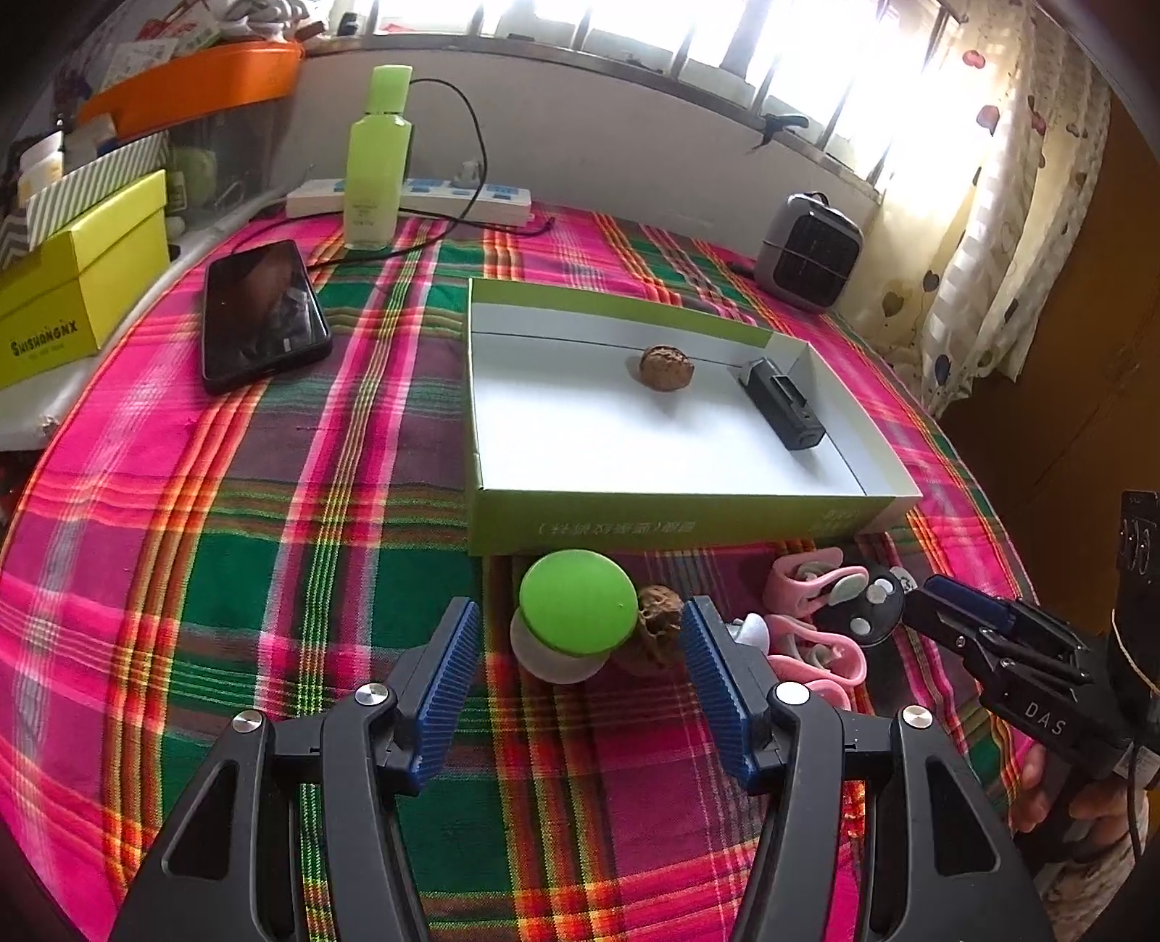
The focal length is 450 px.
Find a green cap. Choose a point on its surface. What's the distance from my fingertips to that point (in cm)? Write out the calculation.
Where the fingertips would meet: pixel (579, 608), depth ≈ 13.1 cm
Green cap: pixel (578, 600), depth ≈ 11.9 cm
Ahead = object depth - fingertip depth = 11.9 - 13.1 = -1.2 cm
Right of the fingertips ≈ 0.0 cm
Down from the fingertips ≈ -0.5 cm
Straight-line distance = sqrt(ahead^2 + right^2 + down^2) = sqrt((-1.2)^2 + 0.0^2 + (-0.5)^2) = 1.3 cm
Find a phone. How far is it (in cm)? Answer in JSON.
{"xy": [263, 322], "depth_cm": 18.7}
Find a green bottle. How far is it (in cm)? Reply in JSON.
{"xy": [376, 161], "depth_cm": 23.2}
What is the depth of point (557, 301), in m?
0.229
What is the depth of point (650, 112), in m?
0.437
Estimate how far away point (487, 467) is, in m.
0.176
